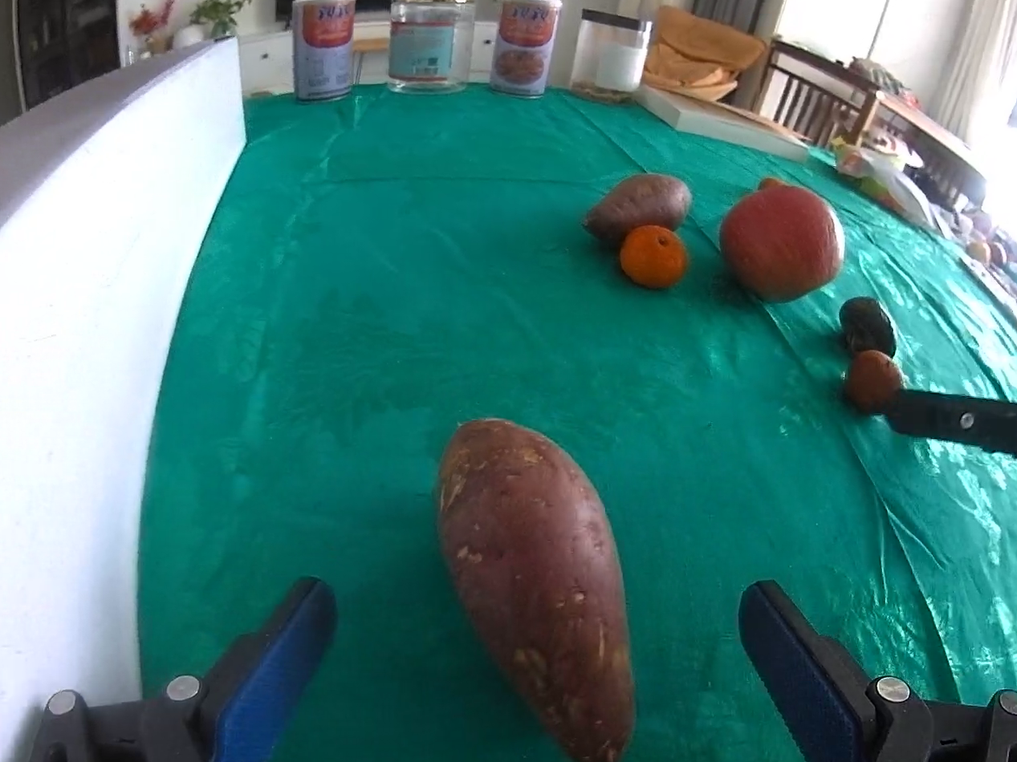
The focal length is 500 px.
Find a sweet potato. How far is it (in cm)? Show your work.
Location: (525, 535)
Edge pixels: (473, 624), (620, 570)
Size in the image = sqrt((620 - 473)**2 + (624 - 570)**2) = 157 px
Actual size ~ 3.4 cm
Depth = focal length * actual size / size in the image = 500 * 3.4 / 157 = 10.8 cm
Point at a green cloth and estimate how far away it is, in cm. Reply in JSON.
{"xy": [400, 274], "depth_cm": 20.9}
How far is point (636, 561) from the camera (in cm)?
14.2
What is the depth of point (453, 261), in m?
0.220
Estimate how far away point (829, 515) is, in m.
0.163
